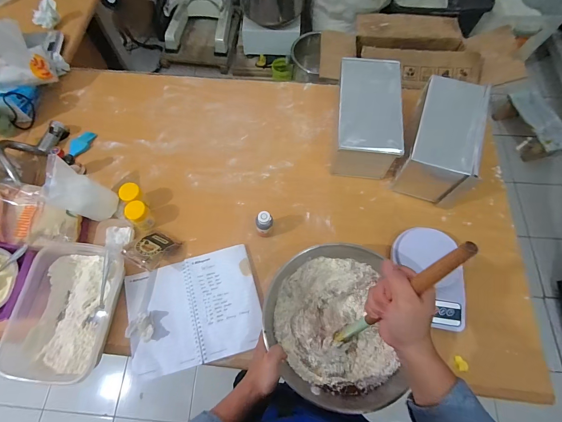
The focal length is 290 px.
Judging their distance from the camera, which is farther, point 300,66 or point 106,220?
point 300,66

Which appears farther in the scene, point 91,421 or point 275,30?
point 275,30

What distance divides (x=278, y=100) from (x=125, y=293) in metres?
0.611

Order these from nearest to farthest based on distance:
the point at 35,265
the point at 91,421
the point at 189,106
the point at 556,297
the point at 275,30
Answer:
1. the point at 35,265
2. the point at 189,106
3. the point at 91,421
4. the point at 556,297
5. the point at 275,30

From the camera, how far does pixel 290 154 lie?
731 mm

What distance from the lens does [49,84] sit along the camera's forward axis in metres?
0.789

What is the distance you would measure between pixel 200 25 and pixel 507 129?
1.947 meters

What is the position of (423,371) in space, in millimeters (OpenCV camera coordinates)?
(153, 173, 314)

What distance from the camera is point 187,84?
0.802 meters

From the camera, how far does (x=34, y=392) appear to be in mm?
1076

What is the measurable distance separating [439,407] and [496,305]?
38.1cm

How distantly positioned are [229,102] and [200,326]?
565 millimetres

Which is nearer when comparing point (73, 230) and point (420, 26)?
point (73, 230)

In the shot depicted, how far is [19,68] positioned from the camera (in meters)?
0.716

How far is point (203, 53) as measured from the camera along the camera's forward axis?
74.70 inches

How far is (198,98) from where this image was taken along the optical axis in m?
0.786

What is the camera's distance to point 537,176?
1704 millimetres

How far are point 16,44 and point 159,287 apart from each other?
0.703 meters

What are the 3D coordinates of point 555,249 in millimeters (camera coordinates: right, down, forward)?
(1289, 185, 1438)

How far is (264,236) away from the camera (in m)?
0.640

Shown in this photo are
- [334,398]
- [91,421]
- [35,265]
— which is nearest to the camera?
[334,398]

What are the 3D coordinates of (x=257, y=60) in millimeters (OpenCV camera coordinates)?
(-148, -910, 1792)

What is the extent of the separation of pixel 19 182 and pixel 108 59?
38.69 inches
